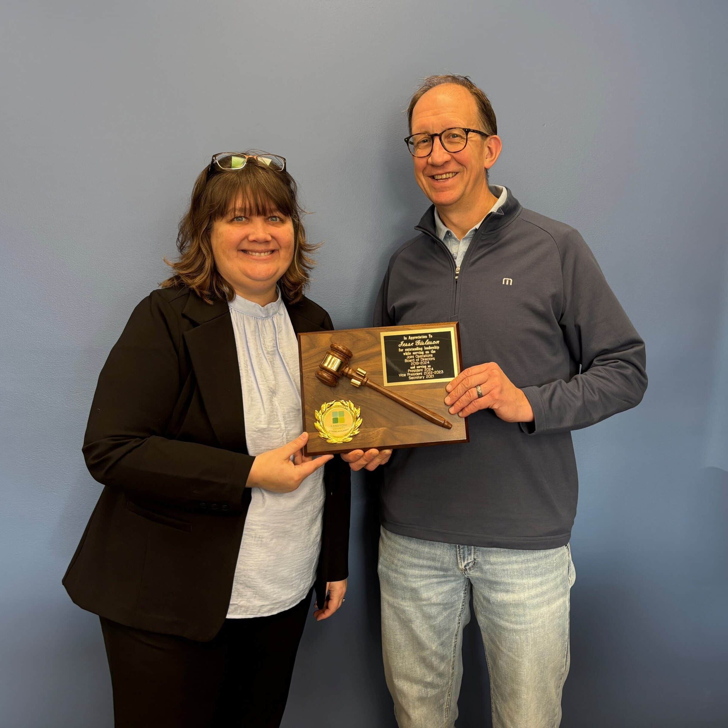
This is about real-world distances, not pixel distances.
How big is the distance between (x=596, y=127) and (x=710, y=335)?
2.54ft

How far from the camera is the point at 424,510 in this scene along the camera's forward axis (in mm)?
1439

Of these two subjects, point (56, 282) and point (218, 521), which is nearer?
point (218, 521)

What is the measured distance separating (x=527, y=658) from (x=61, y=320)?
1.56 metres

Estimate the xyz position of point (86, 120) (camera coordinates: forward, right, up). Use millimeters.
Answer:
(1563, -779, 682)

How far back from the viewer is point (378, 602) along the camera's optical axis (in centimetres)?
187

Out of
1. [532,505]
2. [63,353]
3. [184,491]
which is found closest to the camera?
[184,491]

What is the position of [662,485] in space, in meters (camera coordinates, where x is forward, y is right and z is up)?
(1.88, 1.01, -0.41)

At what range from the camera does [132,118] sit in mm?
1585

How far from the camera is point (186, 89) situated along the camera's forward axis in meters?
1.60

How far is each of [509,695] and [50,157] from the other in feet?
6.25

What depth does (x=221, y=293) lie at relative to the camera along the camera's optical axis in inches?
52.6

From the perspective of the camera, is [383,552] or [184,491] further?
[383,552]

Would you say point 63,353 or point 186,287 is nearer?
point 186,287

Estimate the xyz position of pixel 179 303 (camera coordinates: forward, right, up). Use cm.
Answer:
(129, -43, 14)

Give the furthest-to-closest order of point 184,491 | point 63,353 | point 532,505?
point 63,353 > point 532,505 > point 184,491

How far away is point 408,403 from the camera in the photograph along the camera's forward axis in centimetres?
127

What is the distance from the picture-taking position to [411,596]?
1.49 metres

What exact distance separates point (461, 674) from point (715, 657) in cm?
104

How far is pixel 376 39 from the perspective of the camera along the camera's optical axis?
168 centimetres

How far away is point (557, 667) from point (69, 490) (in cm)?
145

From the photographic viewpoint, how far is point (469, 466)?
4.61 ft

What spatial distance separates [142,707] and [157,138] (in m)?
1.45
